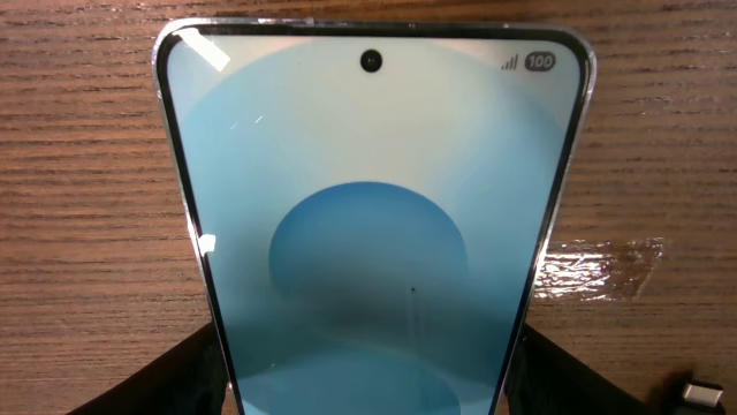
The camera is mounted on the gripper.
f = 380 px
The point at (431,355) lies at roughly 3.4 inches from the camera.
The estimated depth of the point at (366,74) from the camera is 2.4 inches.
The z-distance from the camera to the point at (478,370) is 3.5 inches.
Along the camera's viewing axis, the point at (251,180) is 2.7 inches out.
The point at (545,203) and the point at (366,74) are 1.6 inches apart.
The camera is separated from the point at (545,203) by 2.8 inches.
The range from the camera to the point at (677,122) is 2.8 inches.
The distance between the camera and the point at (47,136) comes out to 2.9 inches.
